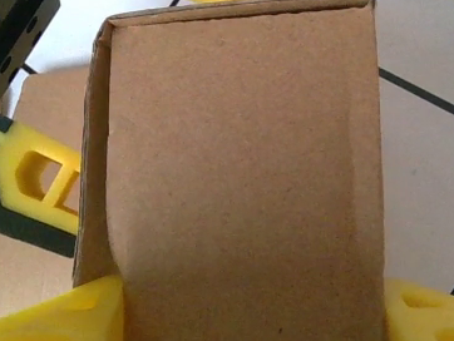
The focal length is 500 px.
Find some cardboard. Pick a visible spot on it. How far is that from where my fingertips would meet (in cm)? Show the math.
Where the fingertips would meet: pixel (250, 304), depth ≈ 9.3 cm
Cardboard: pixel (232, 153), depth ≈ 8.5 cm
Forward = object depth - fingertip depth = 8.5 - 9.3 = -0.8 cm
Right of the fingertips ≈ -0.3 cm
Down from the fingertips ≈ -2.9 cm
Straight-line distance = √(forward² + right² + down²) = √((-0.8)² + (-0.3)² + (-2.9)²) = 3.0 cm
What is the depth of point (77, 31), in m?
0.31
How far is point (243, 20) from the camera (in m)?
0.09
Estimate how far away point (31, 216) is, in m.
0.12
